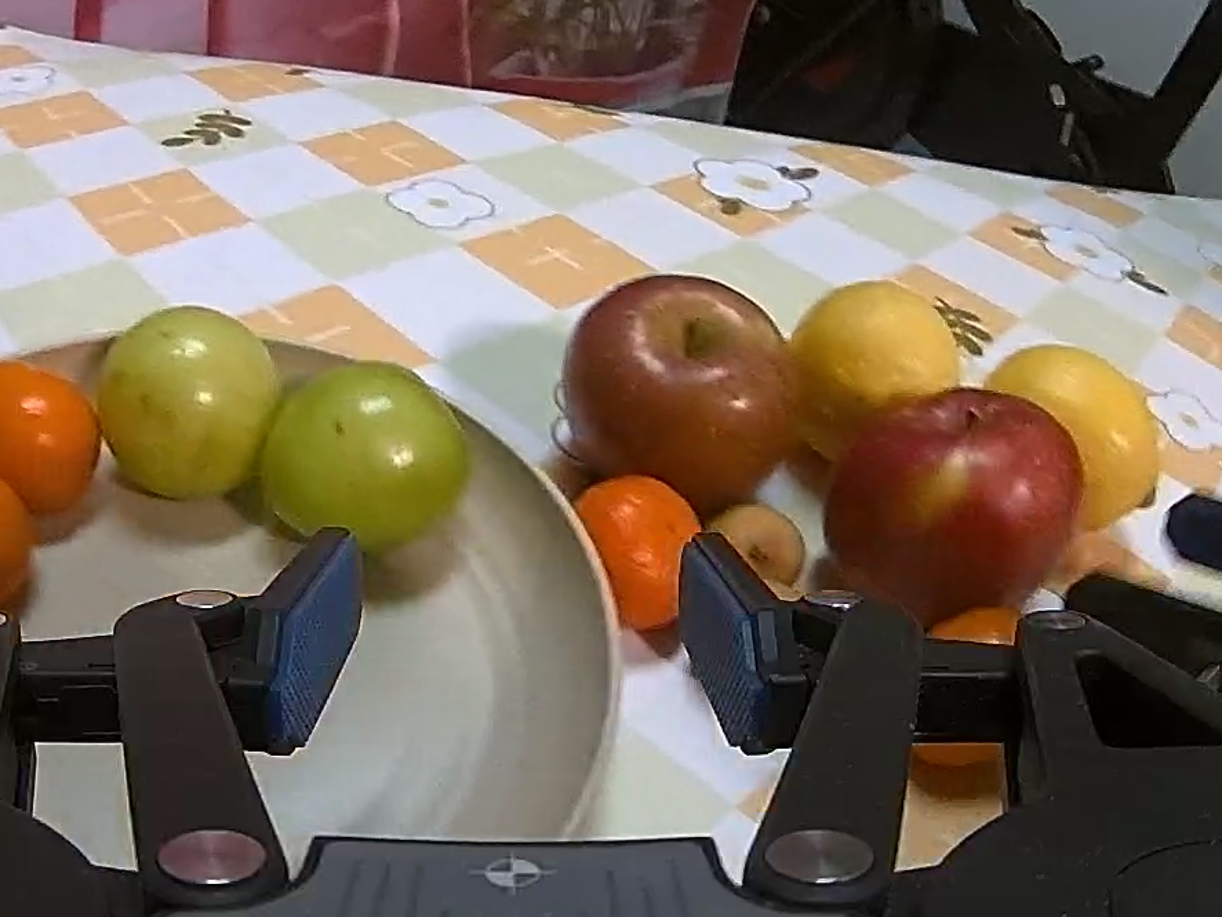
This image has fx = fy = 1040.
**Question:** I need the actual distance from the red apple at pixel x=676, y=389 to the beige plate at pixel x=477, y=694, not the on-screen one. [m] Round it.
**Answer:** 0.09 m

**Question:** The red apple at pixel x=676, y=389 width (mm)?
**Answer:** 63 mm

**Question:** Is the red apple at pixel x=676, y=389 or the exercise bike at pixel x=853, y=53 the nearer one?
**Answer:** The red apple

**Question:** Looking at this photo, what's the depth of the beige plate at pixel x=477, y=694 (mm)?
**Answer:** 217 mm

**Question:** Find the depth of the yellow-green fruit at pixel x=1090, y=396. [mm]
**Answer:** 268 mm

